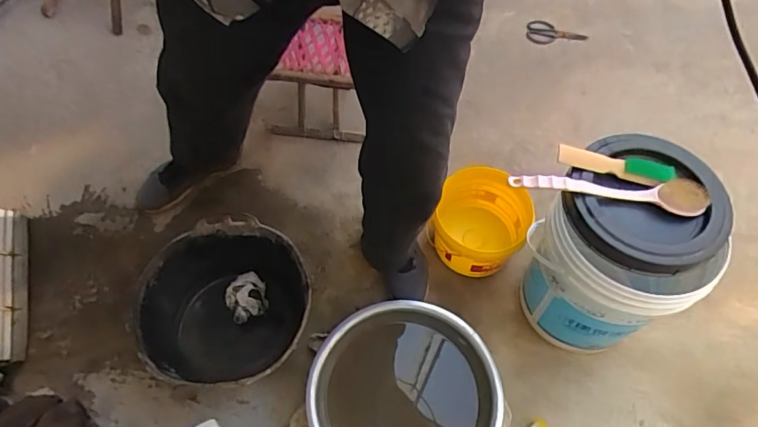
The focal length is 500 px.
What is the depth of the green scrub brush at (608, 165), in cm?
90.8
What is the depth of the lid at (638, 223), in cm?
88.9
